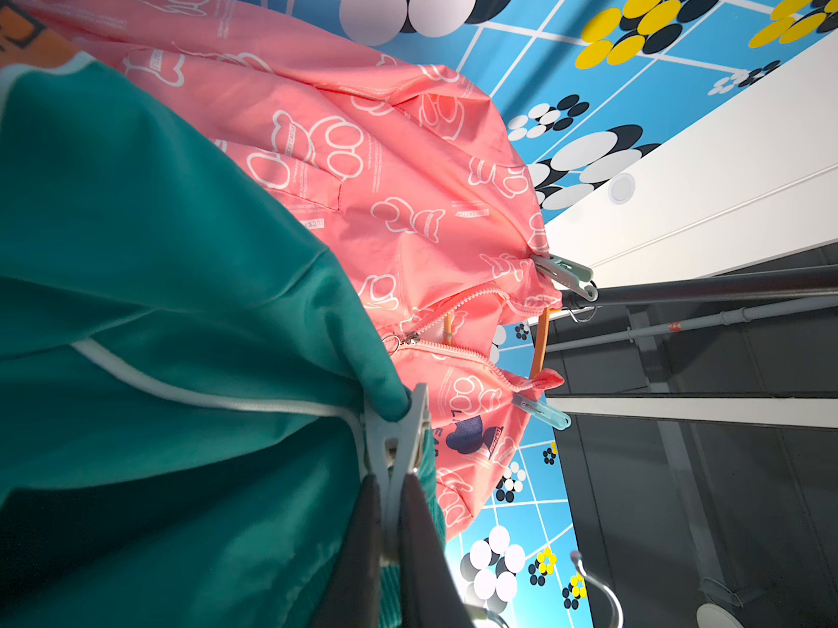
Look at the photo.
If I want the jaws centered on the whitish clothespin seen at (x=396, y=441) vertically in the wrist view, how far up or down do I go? Up by 0.014 meters.
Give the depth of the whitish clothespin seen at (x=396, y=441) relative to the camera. 0.093 meters.
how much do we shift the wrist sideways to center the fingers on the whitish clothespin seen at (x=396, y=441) Right by 0.003 meters.
